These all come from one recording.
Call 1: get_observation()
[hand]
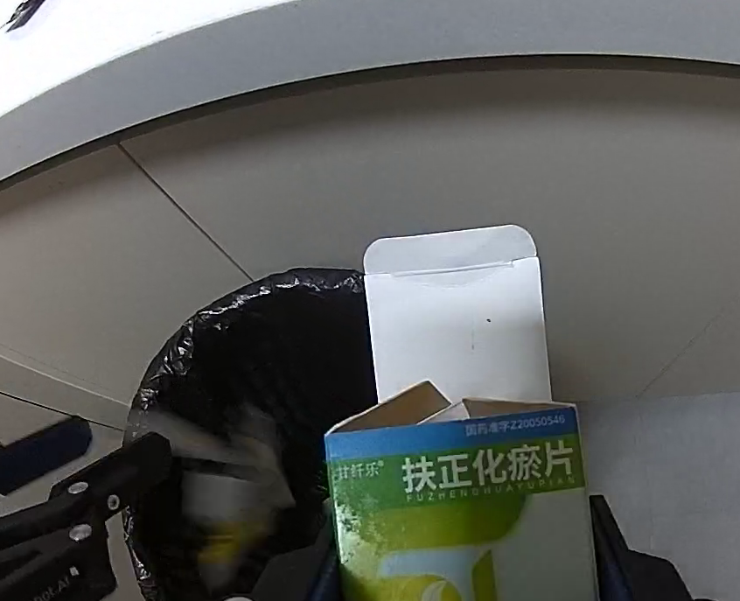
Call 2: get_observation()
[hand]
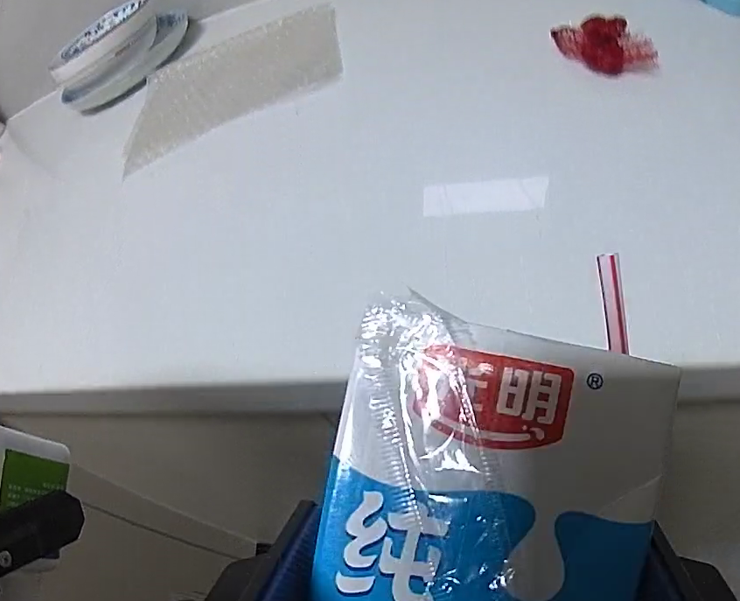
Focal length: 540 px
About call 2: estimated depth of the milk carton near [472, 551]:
9 cm
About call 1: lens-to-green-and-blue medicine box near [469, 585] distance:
8 cm
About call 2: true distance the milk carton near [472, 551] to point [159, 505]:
79 cm
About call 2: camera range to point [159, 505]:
74 cm
